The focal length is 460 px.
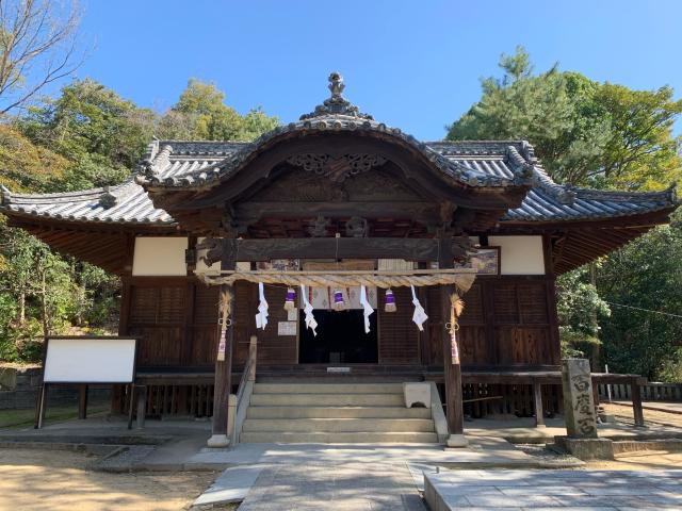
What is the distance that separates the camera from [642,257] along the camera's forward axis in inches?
987

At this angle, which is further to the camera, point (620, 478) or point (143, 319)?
point (143, 319)

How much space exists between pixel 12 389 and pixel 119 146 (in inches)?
879

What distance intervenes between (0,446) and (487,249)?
10.8 metres

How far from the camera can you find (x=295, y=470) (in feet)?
20.1

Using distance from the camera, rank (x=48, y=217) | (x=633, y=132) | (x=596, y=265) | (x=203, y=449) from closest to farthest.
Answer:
(x=203, y=449) < (x=48, y=217) < (x=596, y=265) < (x=633, y=132)

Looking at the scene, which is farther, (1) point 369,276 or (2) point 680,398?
(2) point 680,398

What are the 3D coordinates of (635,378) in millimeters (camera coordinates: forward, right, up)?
(9930, 6427, -2685)

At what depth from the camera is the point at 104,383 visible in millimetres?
9406

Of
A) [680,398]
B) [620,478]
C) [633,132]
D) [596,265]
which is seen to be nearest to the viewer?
[620,478]

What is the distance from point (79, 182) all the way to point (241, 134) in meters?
18.2

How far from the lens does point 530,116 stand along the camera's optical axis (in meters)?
26.2

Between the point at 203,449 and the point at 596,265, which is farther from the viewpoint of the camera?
the point at 596,265

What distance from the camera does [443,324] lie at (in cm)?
792

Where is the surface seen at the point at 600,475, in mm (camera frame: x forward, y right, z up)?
(4637, 2643, -2241)

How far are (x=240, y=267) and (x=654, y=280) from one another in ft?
74.6

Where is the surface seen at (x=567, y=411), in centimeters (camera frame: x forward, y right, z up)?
(796, 396, -273)

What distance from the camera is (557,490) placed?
13.4 ft

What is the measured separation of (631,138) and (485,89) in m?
10.5

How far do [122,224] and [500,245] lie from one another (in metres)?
8.97

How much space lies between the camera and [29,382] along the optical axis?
651 inches

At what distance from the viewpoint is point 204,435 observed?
8.95 m

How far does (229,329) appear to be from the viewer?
7883mm
